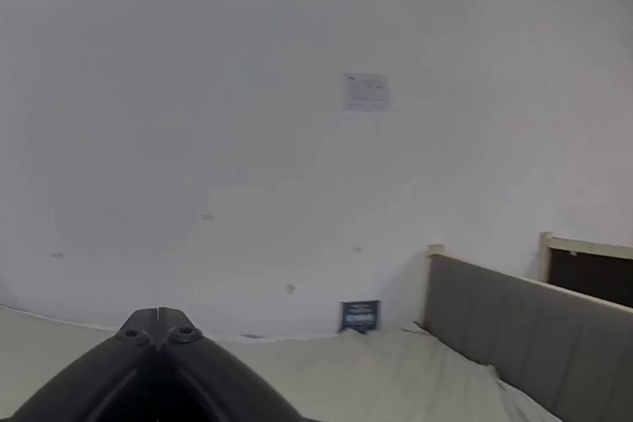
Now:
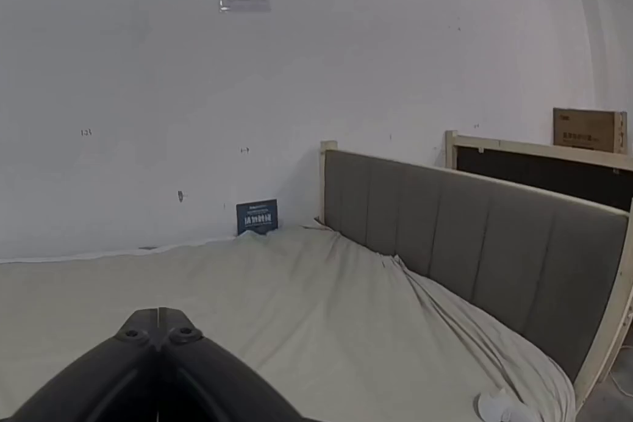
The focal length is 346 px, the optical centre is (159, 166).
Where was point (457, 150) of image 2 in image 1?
[551, 253]
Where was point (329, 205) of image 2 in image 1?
[430, 310]
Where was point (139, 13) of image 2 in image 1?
[269, 106]
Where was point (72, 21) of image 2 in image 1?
[204, 106]
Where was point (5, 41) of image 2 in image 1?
[136, 117]
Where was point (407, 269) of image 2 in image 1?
[499, 379]
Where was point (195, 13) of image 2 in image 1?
[322, 110]
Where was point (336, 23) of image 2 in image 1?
[450, 124]
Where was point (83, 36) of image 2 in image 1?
[214, 123]
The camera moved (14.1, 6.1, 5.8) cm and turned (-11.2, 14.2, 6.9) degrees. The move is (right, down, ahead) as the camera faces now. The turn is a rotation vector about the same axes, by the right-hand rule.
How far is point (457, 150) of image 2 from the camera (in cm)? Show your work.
In image 1: (551, 253)
Lens distortion: too large to triangulate
Depth by eye ≈ 137.2 cm
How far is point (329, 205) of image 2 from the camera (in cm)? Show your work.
In image 1: (430, 310)
Lens distortion: too large to triangulate
Depth by eye ≈ 125.8 cm
